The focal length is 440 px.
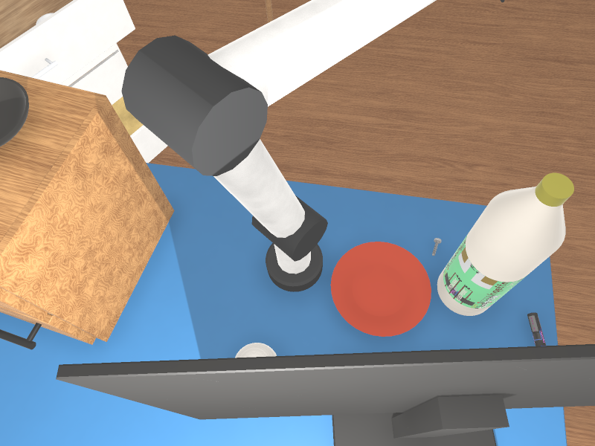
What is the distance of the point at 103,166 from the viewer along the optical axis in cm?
57.5

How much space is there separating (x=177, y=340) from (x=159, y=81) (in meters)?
0.50

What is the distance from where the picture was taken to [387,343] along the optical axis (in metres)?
0.68

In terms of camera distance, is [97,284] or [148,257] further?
[148,257]

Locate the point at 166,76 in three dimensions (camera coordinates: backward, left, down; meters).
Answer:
(-0.290, 0.086, -0.096)

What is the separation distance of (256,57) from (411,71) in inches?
76.86

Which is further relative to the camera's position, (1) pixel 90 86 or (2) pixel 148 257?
(1) pixel 90 86

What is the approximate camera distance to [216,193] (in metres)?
0.81

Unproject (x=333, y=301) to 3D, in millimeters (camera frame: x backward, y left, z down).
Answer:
(-694, -57, 123)

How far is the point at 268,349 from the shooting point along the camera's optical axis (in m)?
0.63

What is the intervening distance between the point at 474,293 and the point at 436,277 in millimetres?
112

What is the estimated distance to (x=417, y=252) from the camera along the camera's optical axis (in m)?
0.74

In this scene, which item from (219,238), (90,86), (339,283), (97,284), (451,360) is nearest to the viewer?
(451,360)

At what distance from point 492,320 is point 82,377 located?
614 millimetres

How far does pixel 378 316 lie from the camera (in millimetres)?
693

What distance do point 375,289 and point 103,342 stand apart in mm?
438

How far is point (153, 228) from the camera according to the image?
745 mm

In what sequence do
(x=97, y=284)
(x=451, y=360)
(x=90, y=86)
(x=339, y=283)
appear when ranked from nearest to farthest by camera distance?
(x=451, y=360) < (x=97, y=284) < (x=339, y=283) < (x=90, y=86)

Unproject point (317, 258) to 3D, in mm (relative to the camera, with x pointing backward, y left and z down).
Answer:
(-709, -32, 57)

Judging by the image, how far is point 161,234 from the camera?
2.554 feet

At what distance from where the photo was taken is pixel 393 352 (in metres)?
0.25

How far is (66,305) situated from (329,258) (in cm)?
39.7

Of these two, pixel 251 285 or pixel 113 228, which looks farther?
pixel 251 285
